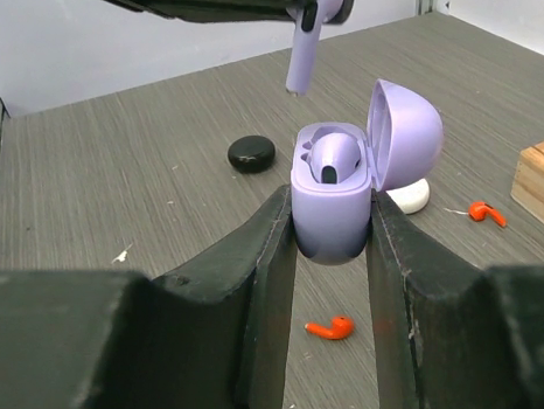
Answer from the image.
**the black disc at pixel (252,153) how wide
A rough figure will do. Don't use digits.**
five centimetres

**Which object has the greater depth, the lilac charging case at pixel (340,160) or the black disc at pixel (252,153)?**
the black disc

